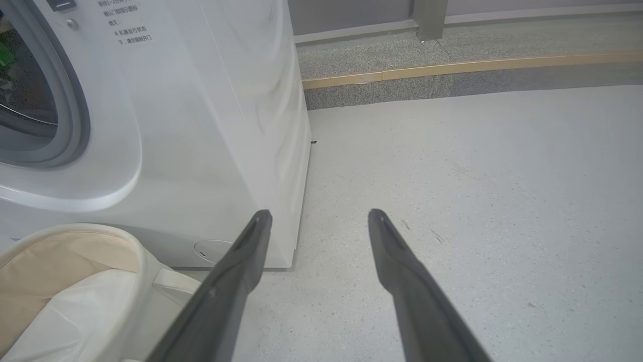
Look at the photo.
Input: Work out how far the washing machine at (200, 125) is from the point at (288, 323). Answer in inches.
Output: 14.3 in
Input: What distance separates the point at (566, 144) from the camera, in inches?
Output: 25.8 in
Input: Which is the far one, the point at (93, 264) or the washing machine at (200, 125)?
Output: the point at (93, 264)
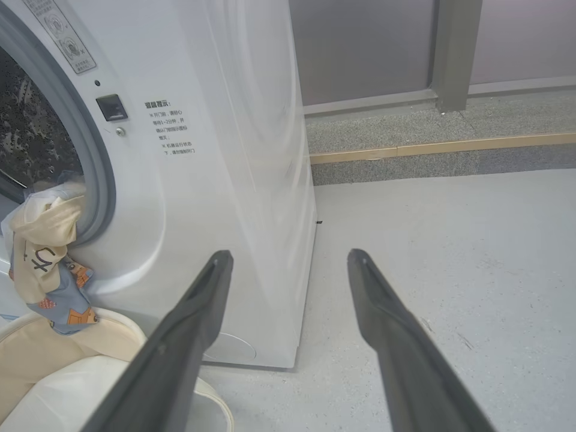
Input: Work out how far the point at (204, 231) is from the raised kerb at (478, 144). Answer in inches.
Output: 34.2 in
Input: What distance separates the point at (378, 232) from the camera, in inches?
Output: 30.5 in
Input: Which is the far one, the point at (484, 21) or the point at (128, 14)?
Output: the point at (484, 21)
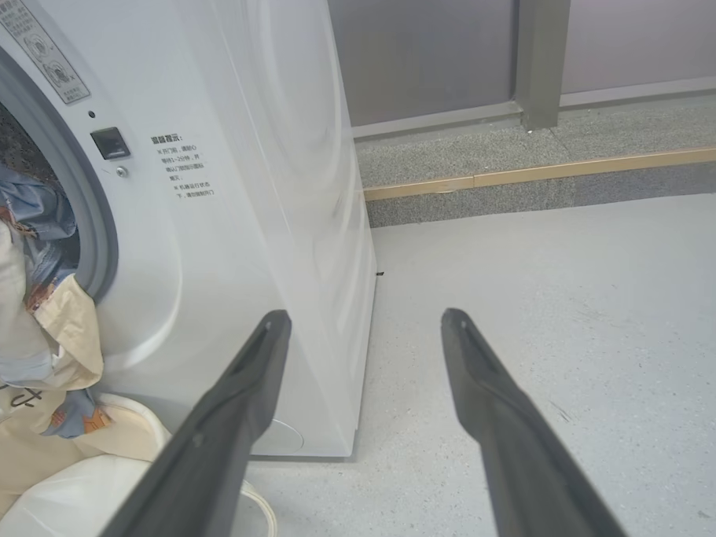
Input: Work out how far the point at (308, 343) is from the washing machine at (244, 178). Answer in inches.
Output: 7.3 in
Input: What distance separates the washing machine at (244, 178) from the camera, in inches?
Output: 11.3 in
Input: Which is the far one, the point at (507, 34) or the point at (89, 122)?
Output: the point at (507, 34)
